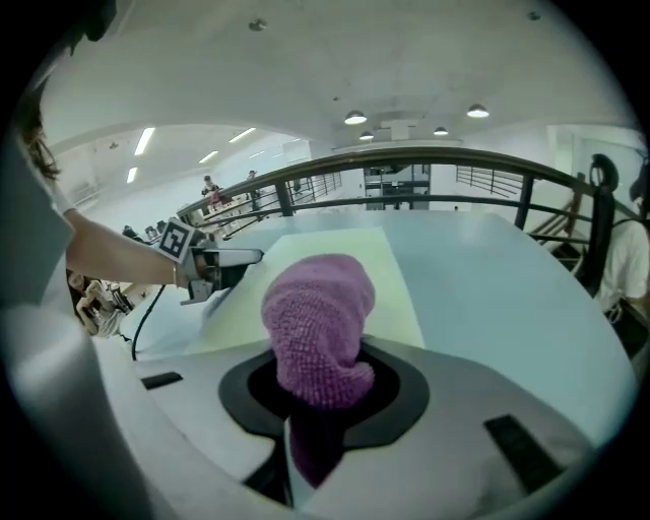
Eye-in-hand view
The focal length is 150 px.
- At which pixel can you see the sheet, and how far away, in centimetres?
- [364, 243], 28.2 centimeters
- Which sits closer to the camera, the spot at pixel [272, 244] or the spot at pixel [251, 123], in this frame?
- The spot at pixel [272, 244].
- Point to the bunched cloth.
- [317, 326]
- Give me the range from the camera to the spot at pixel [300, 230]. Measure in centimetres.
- 59.1 centimeters.
